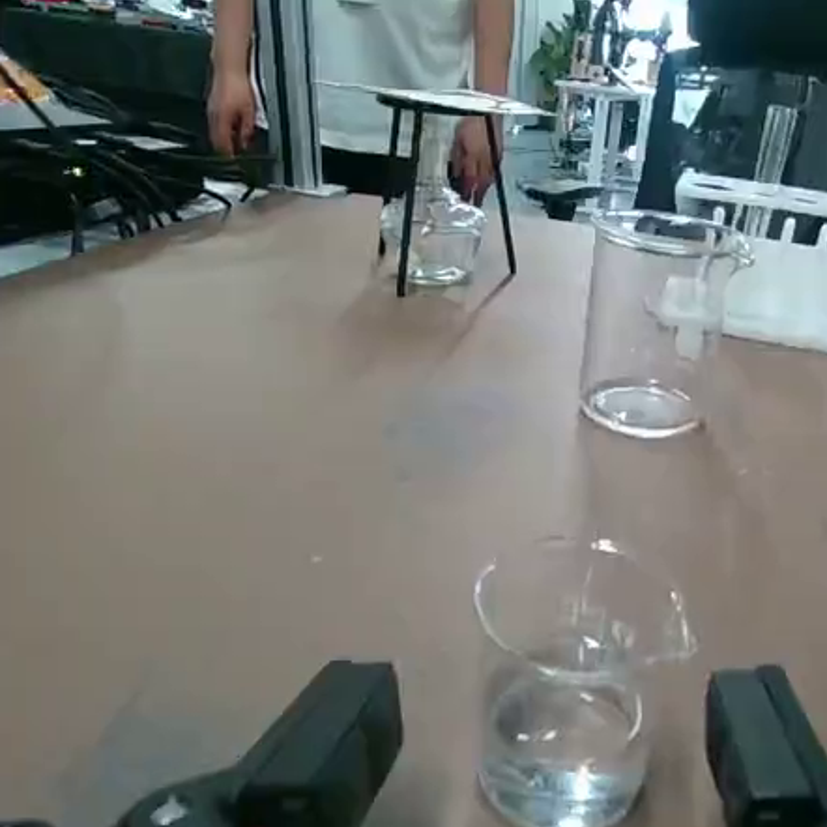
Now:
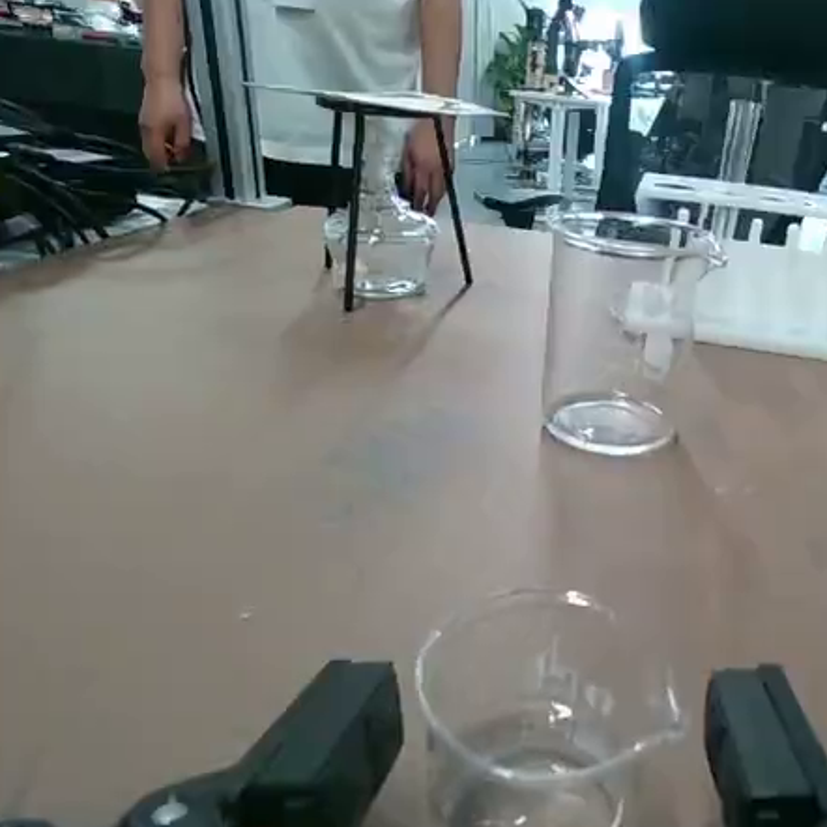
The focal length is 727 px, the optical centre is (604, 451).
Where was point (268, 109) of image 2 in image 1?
[328, 100]
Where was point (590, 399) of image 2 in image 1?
[624, 385]
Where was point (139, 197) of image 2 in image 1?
[206, 183]
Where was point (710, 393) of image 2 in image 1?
[737, 385]
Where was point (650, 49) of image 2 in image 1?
[694, 44]
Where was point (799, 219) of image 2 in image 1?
out of view
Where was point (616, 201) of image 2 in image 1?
[656, 196]
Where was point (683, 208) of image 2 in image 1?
[719, 207]
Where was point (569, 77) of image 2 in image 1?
[614, 68]
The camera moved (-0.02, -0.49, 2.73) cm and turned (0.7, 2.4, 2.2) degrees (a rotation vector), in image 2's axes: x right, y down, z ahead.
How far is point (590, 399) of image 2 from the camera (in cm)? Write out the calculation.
Match in image 1: (624, 385)
Lens distortion: small
Without the rotation = (624, 385) rotated by (-0.7, -2.4, -2.2) degrees = (591, 394)
Shift in y = 394 - 399 = -5 px, too small to triangulate
Depth by eye ≈ 33.3 cm
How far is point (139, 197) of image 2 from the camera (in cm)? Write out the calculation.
Match in image 1: (206, 183)
Lens distortion: small
Without the rotation = (206, 183) rotated by (-0.7, -2.4, -2.2) degrees = (157, 203)
Shift in x = 157 - 139 = 18 px
Pixels from centre = 157 - 604 = -447 px
Depth = (focal length * move right - pixels from centre * move ahead) / shift = (727 * (-0.02) - (-447) * 2.73) / 18 = (-14.54 - (-1220.31)) / 18 = 1205.77 / 18 = 67.0 cm
